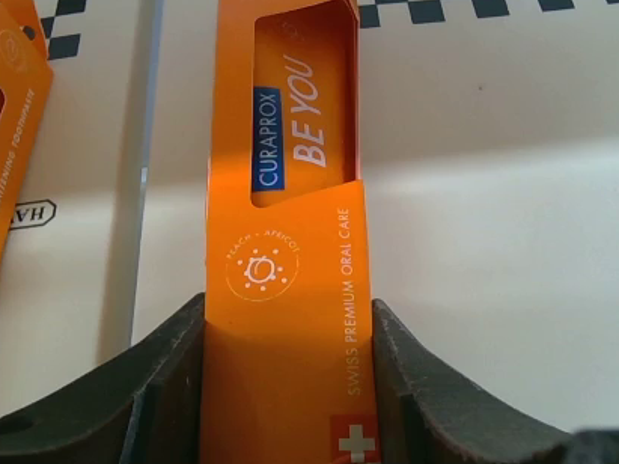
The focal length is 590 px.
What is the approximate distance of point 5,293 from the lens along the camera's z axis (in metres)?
0.171

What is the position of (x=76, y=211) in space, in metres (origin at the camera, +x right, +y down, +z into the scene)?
(-0.072, -0.006, 0.183)

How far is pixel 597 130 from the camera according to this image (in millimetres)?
183

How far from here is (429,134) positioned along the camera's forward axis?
188 mm

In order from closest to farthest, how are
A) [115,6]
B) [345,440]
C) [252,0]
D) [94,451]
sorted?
[94,451], [345,440], [252,0], [115,6]

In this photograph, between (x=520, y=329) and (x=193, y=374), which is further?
(x=520, y=329)

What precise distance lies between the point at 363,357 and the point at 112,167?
0.371 feet

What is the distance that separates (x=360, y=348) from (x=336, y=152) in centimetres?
5.4

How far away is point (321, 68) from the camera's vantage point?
0.529 feet

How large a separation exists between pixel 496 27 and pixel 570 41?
0.086 feet

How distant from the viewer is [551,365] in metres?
0.147

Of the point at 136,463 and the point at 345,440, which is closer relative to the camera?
the point at 136,463

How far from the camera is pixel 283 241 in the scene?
0.433ft

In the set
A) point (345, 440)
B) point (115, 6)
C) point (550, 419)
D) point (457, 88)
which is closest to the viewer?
point (345, 440)

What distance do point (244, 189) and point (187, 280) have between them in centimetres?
4.3

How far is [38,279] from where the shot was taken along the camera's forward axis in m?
0.172

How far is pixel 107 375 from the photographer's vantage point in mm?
94

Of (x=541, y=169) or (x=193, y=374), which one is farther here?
(x=541, y=169)

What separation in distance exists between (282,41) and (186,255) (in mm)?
67

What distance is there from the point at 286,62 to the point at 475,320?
0.281 feet

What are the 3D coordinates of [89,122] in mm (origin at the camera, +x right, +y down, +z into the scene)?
(-75, -38, 202)

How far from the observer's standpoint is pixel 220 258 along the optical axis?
131 mm

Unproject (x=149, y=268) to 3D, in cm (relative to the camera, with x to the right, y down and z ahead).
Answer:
(-4.6, 1.1, 17.1)
